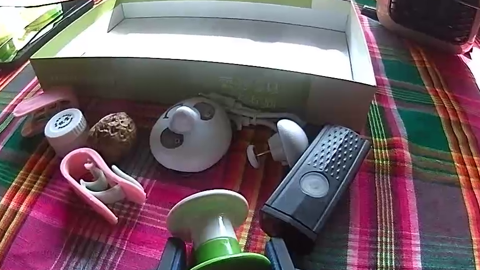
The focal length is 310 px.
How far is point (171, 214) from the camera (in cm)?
11.4
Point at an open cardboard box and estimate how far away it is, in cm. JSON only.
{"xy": [203, 82], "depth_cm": 17.7}
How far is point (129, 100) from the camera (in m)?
0.204
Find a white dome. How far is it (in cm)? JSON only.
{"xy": [188, 138], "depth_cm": 15.7}
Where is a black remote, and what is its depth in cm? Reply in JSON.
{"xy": [318, 183], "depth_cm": 12.8}
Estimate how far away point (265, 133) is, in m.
0.179
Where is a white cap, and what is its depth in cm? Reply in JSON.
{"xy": [67, 128], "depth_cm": 16.5}
